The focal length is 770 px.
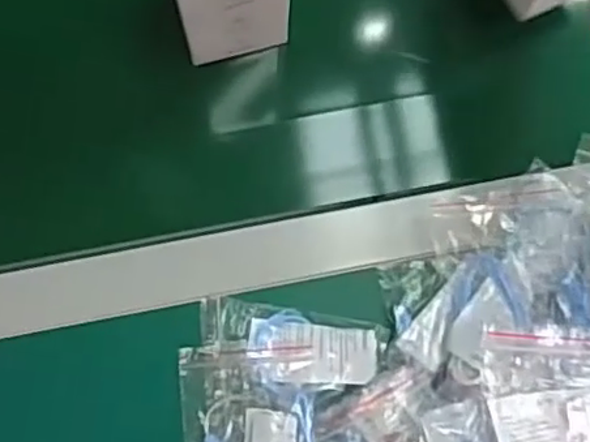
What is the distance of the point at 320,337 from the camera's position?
1.630 ft

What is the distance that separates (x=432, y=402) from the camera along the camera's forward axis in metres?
0.489

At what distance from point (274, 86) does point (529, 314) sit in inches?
18.31

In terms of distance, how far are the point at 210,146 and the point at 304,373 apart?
0.441 meters

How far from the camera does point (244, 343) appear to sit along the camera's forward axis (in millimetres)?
505

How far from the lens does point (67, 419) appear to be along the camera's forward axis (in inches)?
21.40

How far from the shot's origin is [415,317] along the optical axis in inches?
20.13

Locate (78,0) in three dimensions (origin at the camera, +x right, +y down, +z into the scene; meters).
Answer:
(-0.226, -0.229, 0.755)

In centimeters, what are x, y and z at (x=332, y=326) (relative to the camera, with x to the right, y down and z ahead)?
(2.1, 6.4, 49.9)

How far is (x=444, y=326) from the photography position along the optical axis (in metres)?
0.504

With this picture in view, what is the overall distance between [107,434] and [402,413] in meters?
0.211

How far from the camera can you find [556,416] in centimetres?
46.8

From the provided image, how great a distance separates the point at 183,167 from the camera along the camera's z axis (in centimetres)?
88.7

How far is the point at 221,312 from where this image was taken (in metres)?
0.510

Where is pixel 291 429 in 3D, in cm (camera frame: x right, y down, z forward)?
(-0.5, 12.3, 48.3)
